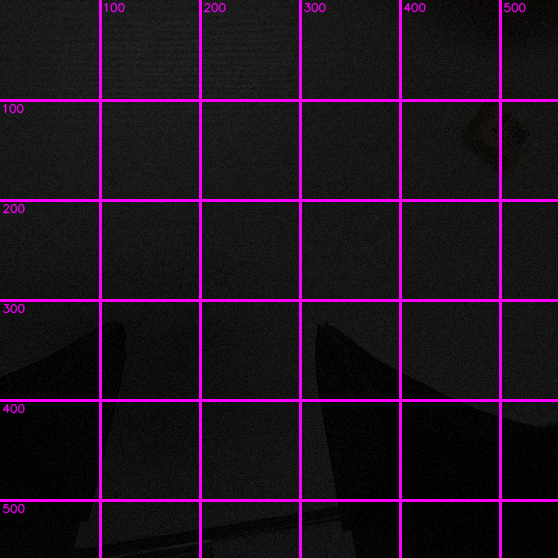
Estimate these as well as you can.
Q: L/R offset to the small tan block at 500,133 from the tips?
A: 5.8 inches to the right
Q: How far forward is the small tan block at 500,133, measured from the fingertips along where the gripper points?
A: around 5.4 inches
